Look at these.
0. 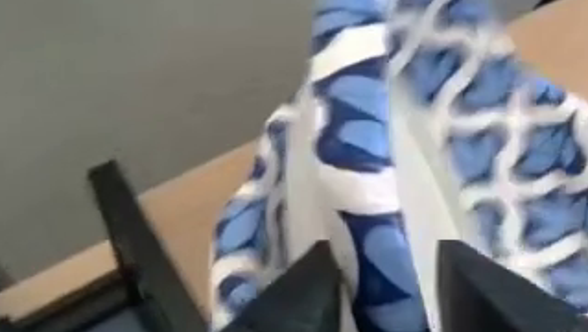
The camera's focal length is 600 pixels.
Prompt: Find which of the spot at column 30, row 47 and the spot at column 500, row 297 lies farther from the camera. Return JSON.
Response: {"estimate": "spot at column 30, row 47"}

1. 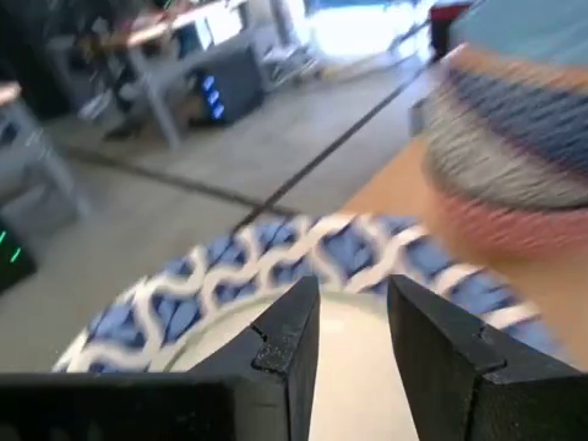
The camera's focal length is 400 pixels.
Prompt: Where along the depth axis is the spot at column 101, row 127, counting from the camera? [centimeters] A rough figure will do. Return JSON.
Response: {"estimate_cm": 374}

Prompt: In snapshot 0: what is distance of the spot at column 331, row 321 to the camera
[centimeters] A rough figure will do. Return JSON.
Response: {"estimate_cm": 8}

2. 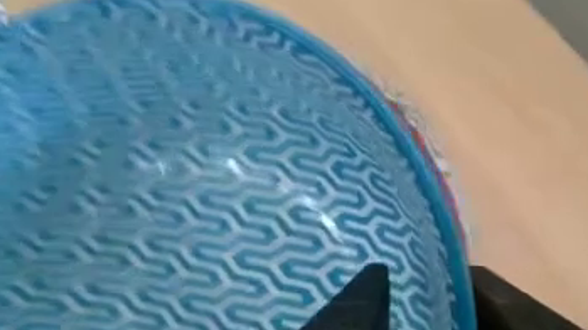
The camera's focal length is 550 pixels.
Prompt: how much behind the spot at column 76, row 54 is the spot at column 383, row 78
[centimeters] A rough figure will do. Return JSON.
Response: {"estimate_cm": 9}

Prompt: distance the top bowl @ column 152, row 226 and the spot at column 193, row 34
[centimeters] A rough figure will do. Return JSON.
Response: {"estimate_cm": 5}

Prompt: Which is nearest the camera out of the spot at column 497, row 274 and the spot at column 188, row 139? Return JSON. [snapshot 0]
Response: {"estimate": "spot at column 497, row 274"}

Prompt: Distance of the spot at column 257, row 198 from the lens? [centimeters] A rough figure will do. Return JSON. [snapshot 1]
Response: {"estimate_cm": 215}

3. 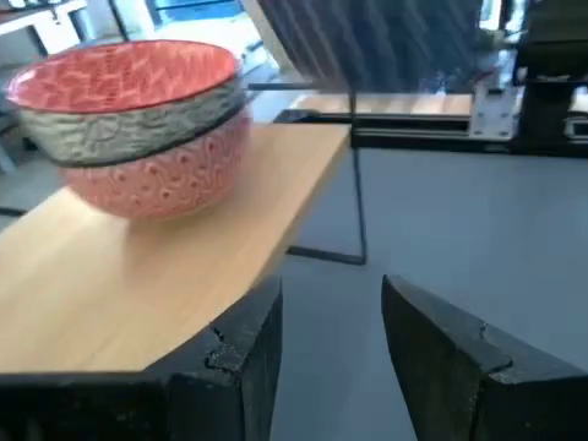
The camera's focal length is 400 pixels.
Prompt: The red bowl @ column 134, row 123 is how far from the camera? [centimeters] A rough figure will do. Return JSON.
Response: {"estimate_cm": 18}

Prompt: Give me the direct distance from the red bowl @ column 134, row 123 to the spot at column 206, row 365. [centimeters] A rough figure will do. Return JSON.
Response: {"estimate_cm": 15}

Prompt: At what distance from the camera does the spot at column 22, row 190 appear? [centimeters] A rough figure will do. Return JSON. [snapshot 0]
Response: {"estimate_cm": 117}

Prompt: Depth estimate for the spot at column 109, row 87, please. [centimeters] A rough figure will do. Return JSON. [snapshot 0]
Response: {"estimate_cm": 131}

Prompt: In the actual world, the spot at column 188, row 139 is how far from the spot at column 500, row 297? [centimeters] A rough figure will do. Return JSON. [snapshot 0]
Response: {"estimate_cm": 122}

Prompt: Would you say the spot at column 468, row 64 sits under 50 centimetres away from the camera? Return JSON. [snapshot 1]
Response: {"estimate": true}

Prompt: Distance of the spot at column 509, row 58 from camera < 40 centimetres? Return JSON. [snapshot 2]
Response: {"estimate": true}

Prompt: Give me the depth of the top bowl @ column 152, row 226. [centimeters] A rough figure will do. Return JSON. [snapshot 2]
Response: {"estimate_cm": 15}

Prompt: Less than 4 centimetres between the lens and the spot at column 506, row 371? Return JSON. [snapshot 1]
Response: {"estimate": false}

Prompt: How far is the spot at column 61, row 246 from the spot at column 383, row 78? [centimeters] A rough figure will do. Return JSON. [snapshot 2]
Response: {"estimate_cm": 14}

